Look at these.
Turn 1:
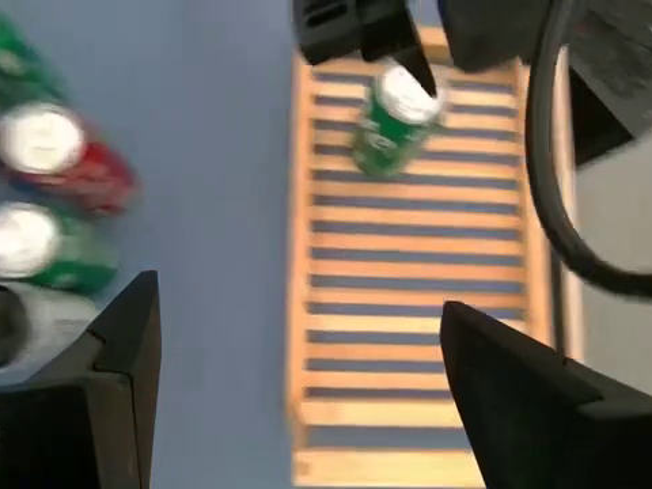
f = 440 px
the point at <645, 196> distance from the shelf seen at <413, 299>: 1355 millimeters
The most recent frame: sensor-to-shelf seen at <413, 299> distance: 441 millimeters
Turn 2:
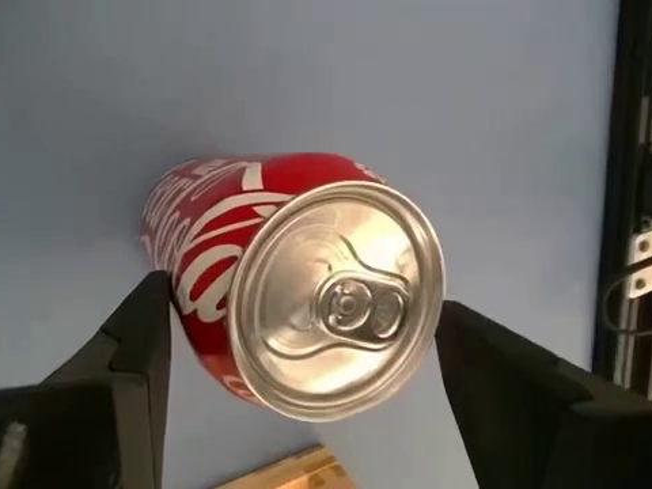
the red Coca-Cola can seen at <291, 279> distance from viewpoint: 90 millimeters
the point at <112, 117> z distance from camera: 168 millimeters
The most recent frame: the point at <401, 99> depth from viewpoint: 242 millimeters
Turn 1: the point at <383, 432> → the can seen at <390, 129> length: 276 millimeters
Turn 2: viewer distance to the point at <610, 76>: 328 millimeters
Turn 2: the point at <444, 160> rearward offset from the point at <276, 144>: 57 millimeters
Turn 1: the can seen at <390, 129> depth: 354 millimeters
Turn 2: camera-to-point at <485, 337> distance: 86 millimeters
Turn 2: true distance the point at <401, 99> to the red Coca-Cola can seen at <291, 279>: 180 millimeters
